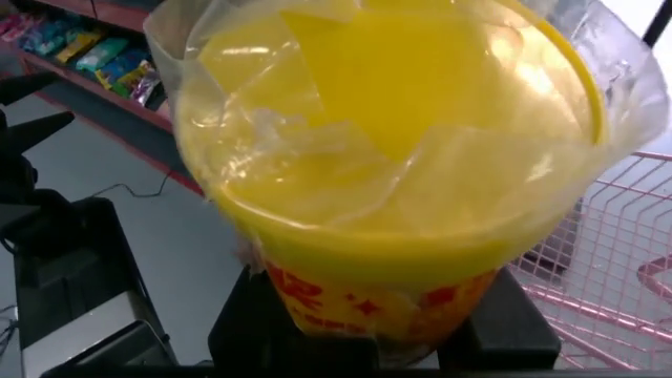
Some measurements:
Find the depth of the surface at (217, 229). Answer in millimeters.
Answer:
Maybe 1407 mm.
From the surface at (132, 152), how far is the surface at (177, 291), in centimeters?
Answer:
That's roughly 81.3 cm.
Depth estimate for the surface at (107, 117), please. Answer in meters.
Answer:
1.851 m, roughly.
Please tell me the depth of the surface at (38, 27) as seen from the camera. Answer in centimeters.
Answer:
About 160.6 cm from the camera.
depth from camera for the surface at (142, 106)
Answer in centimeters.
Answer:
Looks like 116.7 cm.
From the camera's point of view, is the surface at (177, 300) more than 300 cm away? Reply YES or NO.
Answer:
NO.
